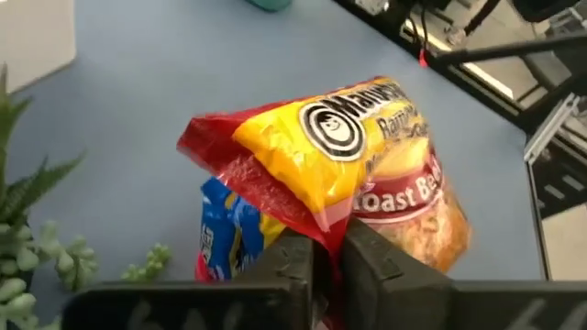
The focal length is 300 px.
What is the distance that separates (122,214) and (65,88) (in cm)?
13.7

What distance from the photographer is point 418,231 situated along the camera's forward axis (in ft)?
0.36

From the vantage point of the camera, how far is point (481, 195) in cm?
43.1

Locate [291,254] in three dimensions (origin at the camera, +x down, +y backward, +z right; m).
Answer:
(0.020, -0.069, -0.001)

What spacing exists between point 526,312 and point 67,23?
1.161 ft

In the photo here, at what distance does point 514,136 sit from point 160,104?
64.8cm

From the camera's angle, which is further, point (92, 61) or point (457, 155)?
point (457, 155)

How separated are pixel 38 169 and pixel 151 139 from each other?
8.3 cm

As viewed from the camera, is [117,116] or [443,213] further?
[117,116]

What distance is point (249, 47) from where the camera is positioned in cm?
41.0

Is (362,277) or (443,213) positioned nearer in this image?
(362,277)

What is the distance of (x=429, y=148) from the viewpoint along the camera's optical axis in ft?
0.42

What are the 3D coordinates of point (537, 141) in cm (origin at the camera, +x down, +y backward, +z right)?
(-5.0, -55.7, 45.9)

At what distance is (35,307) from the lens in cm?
17.6

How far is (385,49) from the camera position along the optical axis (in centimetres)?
58.4

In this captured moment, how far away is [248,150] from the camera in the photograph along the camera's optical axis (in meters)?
0.09

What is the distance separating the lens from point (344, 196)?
8.9 cm

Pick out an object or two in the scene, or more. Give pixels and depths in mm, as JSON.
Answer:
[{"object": "red-trimmed noodle packet", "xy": [339, 174], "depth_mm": 92}]
